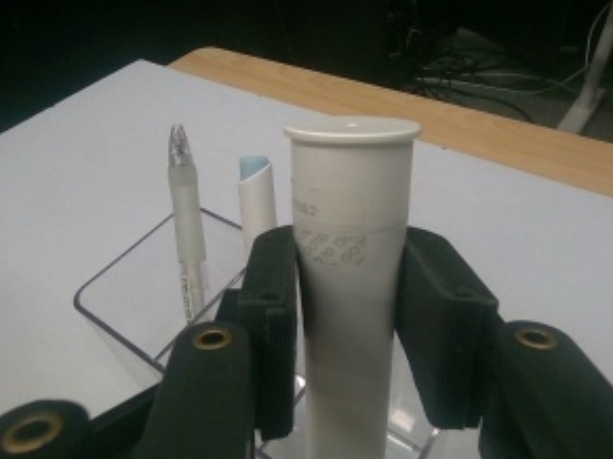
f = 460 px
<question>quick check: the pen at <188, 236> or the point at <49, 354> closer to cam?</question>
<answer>the pen at <188, 236></answer>
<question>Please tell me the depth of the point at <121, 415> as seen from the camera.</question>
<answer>2.5 inches</answer>
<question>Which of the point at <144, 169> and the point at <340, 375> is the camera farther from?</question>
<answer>the point at <144, 169></answer>
